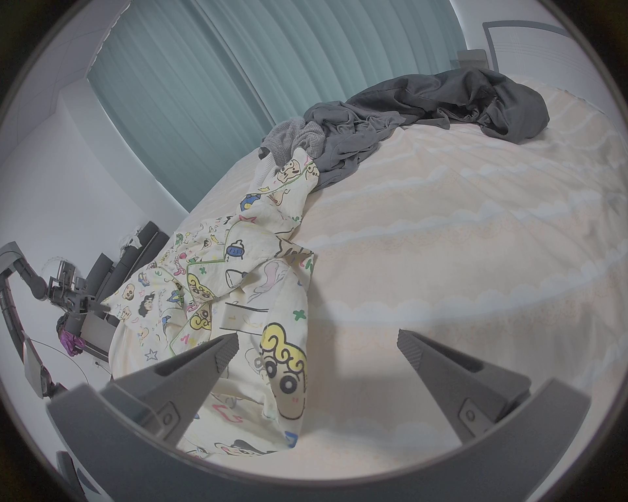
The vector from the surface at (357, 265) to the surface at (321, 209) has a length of ten centimetres.
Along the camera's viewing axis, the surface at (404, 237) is thirteen centimetres out.
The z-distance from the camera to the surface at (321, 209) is twenty-one centimetres.
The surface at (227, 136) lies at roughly one hundred twenty-three centimetres from the camera.
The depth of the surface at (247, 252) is fifteen centimetres.
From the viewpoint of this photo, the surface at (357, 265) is fourteen centimetres away.
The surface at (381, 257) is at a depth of thirteen centimetres.
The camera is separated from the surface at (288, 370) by eight centimetres.
